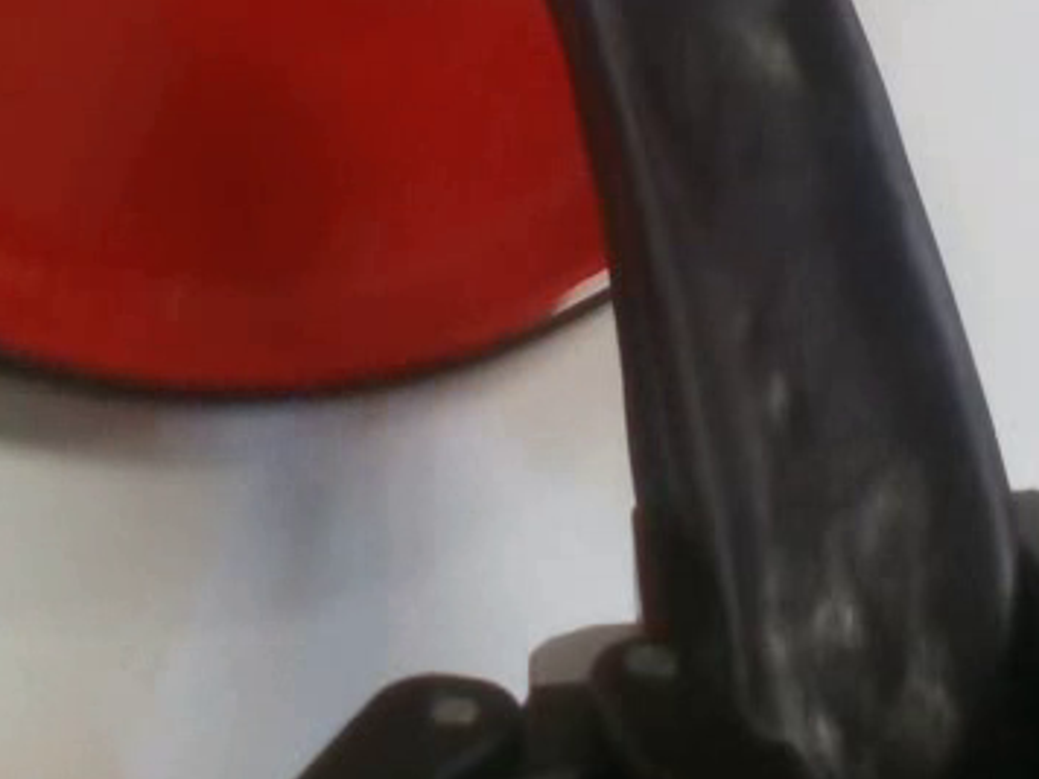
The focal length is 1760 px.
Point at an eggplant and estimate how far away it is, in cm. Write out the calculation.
Position in the image: (815, 459)
Endpoints: (611, 262), (920, 201)
Apparent size = sqrt((920 - 611)^2 + (262 - 201)^2) = 315 px
Physical size ≈ 3.1 cm
Depth = focal length * physical size / apparent size = 1760 * 3.1 / 315 = 17.3 cm
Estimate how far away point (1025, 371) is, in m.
0.359
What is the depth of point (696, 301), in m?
0.169
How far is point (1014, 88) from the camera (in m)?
0.381
